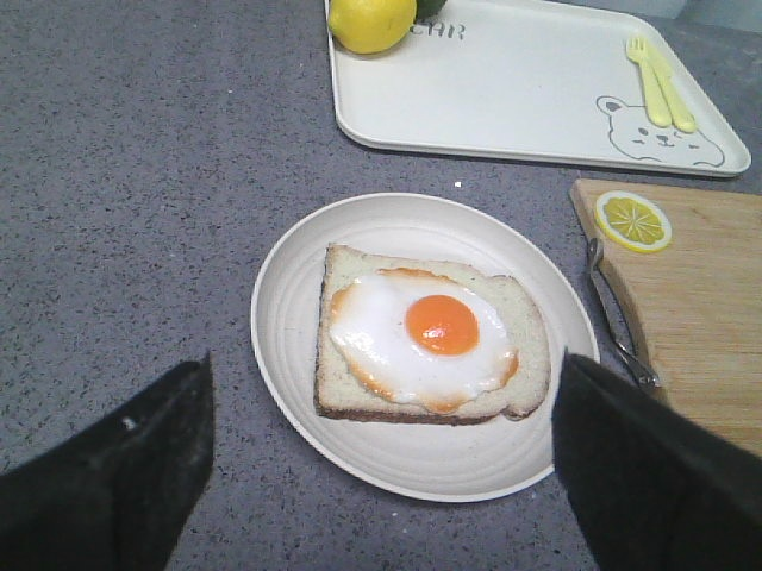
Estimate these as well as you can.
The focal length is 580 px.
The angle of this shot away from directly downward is 38 deg.
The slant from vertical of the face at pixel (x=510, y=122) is 89 deg.
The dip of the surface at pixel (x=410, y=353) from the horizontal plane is 5 deg.
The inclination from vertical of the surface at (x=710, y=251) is 88 deg.
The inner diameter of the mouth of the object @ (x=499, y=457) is 18.4 cm.
